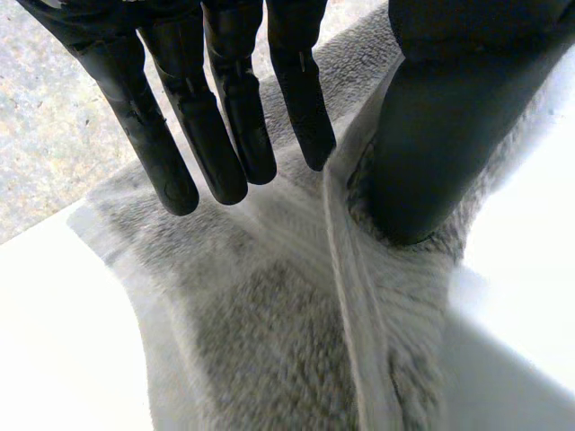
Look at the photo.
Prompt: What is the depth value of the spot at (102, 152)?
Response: The distance from the camera to the spot at (102, 152) comes out to 59 cm.

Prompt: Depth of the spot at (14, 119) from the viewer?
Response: Looking through the camera, the spot at (14, 119) is about 53 cm away.

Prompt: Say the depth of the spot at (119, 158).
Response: The spot at (119, 158) appears at a camera distance of 60 cm.

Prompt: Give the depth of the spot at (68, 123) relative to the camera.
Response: The image puts the spot at (68, 123) at a depth of 56 cm.

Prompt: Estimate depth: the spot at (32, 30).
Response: The spot at (32, 30) appears at a camera distance of 51 cm.

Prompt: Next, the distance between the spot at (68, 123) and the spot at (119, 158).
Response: The real-world distance between the spot at (68, 123) and the spot at (119, 158) is approximately 9 cm.

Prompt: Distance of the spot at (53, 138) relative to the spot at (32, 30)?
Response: In the real scene, the spot at (32, 30) and the spot at (53, 138) are separated by 15 cm, point to point.

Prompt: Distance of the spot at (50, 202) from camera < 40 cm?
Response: No

